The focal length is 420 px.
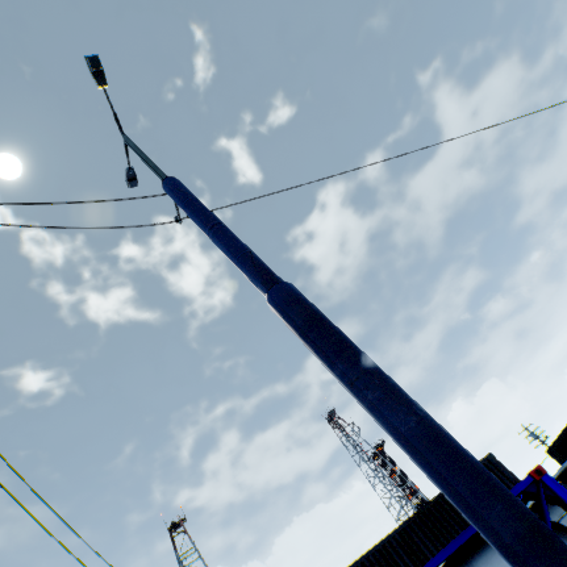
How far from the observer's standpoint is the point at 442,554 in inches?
184

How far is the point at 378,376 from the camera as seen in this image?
9.72 ft

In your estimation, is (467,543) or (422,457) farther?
(467,543)

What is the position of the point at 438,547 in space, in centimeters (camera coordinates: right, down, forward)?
(668, 1138, 1702)

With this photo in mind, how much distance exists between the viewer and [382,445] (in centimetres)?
6928

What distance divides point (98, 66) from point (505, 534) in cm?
759

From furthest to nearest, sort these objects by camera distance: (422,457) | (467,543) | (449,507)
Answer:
(449,507), (467,543), (422,457)

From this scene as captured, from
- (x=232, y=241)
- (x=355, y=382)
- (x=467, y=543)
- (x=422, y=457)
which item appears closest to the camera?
(x=422, y=457)

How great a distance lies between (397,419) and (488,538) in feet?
2.69

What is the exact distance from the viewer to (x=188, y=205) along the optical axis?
16.6 feet

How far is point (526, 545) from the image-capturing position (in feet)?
6.87

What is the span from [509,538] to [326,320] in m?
1.90

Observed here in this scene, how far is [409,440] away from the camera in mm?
2629

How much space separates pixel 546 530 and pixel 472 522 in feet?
1.21

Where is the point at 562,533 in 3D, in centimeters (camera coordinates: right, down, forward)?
(349, 314, 495)

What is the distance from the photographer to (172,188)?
17.7 ft

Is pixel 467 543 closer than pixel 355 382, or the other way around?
pixel 355 382

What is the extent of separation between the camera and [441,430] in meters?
2.63

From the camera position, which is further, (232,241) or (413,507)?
(413,507)

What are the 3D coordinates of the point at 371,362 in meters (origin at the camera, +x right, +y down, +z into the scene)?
(0.67, 0.60, 3.10)

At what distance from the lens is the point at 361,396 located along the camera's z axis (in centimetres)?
296

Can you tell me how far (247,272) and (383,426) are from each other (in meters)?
1.98

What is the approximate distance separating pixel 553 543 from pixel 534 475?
3950mm
